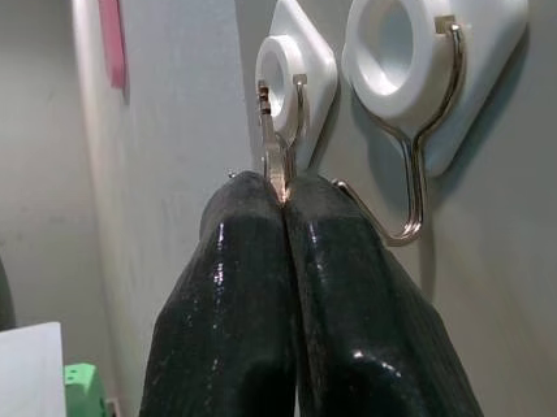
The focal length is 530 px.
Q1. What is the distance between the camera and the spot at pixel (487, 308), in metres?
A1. 0.099 metres.

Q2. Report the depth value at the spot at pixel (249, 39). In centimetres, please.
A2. 19.5 centimetres.

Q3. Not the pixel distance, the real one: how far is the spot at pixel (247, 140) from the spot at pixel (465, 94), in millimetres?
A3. 131 millimetres.

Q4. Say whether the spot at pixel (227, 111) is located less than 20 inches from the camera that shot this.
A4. Yes.

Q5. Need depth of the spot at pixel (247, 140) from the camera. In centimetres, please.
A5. 21.4 centimetres.

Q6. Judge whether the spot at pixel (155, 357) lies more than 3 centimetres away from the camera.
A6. Yes.

